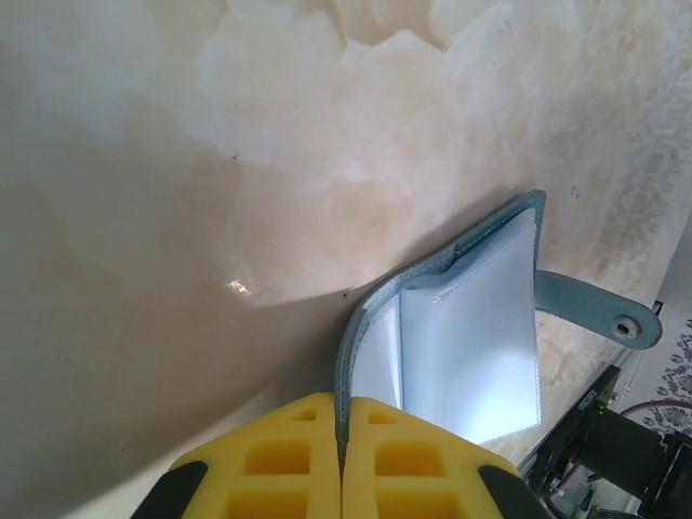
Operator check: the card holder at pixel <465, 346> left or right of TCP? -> right
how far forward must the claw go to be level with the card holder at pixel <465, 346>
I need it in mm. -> 41mm
